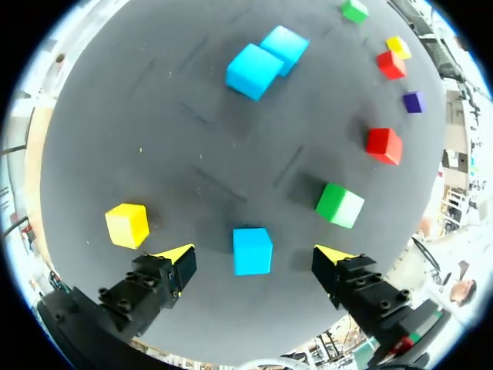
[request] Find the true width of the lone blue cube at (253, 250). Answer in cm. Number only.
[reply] 3.0
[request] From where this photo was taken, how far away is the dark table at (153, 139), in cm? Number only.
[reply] 11.4
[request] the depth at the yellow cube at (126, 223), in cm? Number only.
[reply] 9.9
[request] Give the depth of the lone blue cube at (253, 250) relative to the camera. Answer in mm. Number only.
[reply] 117
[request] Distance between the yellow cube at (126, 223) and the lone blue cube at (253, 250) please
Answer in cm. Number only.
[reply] 10.5
